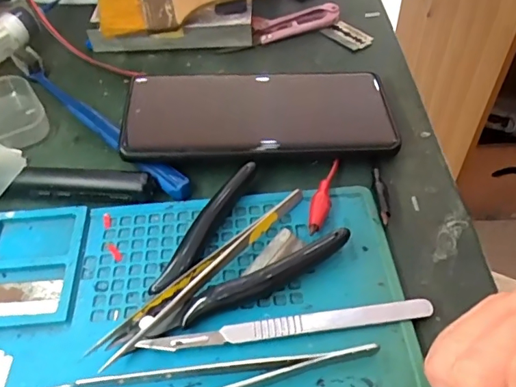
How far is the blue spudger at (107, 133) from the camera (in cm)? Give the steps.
Endpoints: (40, 71), (189, 196)
True span: about 12.6 cm
Span in the image = sqrt((189 - 40)^2 + (196 - 71)^2) = 194 px
Focal length: about 490 px
Depth = focal length * true span / span in the image = 490 * 12.6 / 194 = 31.8 cm
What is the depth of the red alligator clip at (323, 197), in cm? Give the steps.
Endpoints: (334, 160), (316, 232)
True span: about 4.1 cm
Span in the image = sqrt((334 - 316)^2 + (232 - 160)^2) = 74 px
Depth = focal length * true span / span in the image = 490 * 4.1 / 74 = 27.1 cm
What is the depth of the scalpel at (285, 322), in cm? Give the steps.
Endpoints: (136, 346), (432, 306)
True span: about 13.7 cm
Span in the image = sqrt((432 - 136)^2 + (346 - 306)^2) = 299 px
Depth = focal length * true span / span in the image = 490 * 13.7 / 299 = 22.5 cm
